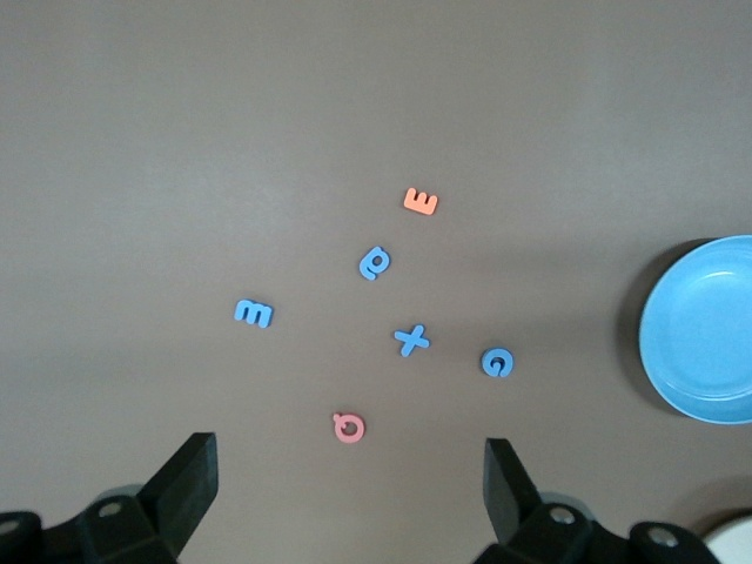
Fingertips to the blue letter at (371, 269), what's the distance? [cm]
Approx. 32.7 cm.
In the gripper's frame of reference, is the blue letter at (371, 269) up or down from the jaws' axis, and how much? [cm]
Up: 5.3 cm.
